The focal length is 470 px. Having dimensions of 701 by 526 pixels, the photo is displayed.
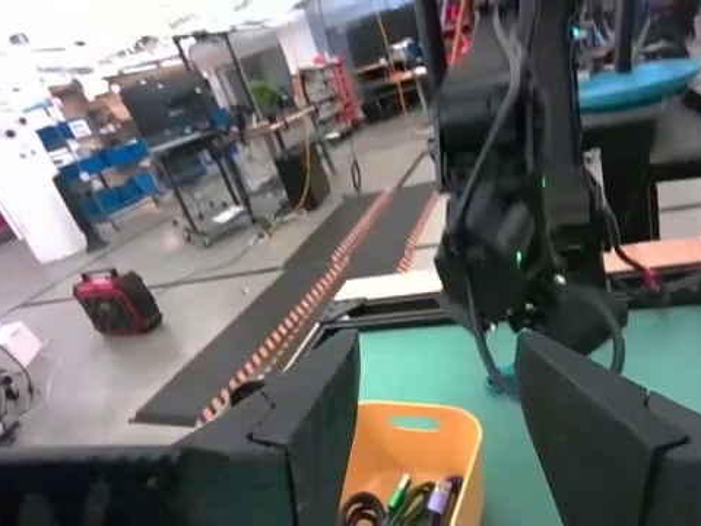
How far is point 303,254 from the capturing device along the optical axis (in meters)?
3.45

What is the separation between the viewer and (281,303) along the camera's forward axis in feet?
9.35

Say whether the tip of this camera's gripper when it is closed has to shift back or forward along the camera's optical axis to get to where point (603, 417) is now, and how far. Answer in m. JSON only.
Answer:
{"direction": "back", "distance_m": 0.041}

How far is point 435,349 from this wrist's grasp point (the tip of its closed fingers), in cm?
49.9

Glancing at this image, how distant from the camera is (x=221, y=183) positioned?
5.10 meters

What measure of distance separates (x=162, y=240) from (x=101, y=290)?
2.00 meters

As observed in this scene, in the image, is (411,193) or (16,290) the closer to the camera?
(411,193)

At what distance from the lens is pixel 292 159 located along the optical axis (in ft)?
14.28

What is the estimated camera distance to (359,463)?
17.18 inches

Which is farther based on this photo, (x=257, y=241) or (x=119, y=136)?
(x=119, y=136)

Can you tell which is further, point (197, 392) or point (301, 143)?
point (301, 143)

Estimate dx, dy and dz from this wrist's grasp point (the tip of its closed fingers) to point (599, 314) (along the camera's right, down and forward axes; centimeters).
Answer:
(17.4, 2.1, 24.5)

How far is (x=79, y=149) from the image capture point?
541.5 centimetres

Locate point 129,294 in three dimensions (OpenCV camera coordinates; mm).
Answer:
(-1352, 194, 3044)

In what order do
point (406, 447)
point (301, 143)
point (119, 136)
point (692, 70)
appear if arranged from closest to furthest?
point (406, 447)
point (692, 70)
point (301, 143)
point (119, 136)

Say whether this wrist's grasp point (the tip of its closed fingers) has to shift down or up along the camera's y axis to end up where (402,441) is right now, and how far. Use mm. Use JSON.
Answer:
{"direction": "down", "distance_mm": 143}

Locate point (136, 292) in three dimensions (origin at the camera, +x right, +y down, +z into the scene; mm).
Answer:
(-1324, 188, 3080)

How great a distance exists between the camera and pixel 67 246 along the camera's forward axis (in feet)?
17.92

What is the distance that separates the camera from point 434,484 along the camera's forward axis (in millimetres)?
399

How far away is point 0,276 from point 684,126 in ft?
21.00

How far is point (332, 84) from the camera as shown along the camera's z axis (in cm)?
529.6

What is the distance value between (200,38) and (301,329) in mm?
3903

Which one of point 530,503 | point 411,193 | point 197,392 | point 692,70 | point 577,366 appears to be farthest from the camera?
point 411,193

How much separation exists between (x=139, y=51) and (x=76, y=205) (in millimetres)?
1778

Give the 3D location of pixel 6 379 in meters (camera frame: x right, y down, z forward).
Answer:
(-1.983, 0.674, 2.918)

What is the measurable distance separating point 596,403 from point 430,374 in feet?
1.64

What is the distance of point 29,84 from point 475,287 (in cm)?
613.4
